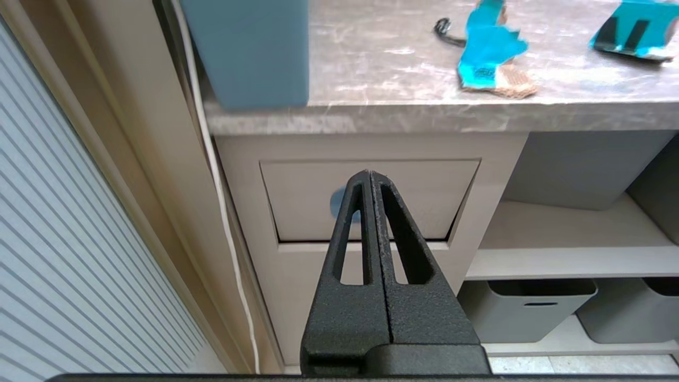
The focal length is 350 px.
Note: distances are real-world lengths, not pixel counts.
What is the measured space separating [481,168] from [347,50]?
9.60 inches

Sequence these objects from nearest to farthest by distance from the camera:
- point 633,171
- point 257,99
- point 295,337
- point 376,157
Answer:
point 257,99
point 376,157
point 633,171
point 295,337

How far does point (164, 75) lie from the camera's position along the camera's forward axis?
0.32 metres

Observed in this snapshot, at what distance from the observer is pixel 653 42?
1.459ft

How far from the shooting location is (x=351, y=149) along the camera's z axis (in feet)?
1.47

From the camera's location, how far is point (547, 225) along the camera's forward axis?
0.78 m

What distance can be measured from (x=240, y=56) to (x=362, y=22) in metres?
0.31

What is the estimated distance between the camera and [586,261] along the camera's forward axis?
0.72m

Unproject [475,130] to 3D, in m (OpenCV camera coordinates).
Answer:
(0.156, -0.075, 0.390)

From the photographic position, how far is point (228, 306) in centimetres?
64.6

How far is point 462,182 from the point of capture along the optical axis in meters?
0.50

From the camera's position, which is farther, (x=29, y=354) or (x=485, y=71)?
(x=485, y=71)

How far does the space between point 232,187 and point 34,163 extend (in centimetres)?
23.7

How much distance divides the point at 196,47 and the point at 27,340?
28.5cm

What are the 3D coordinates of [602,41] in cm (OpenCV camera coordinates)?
(36.6, -21.4, 46.9)

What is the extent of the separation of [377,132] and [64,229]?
318mm

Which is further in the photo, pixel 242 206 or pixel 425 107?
pixel 242 206

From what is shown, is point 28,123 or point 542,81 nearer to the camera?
point 28,123

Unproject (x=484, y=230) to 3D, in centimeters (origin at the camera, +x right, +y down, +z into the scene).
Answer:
(24.4, 5.7, 57.3)

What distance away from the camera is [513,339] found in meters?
0.96

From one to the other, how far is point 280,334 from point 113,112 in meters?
0.69

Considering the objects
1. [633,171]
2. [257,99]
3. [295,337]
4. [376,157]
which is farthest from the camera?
[295,337]

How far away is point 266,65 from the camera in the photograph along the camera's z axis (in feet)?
1.04
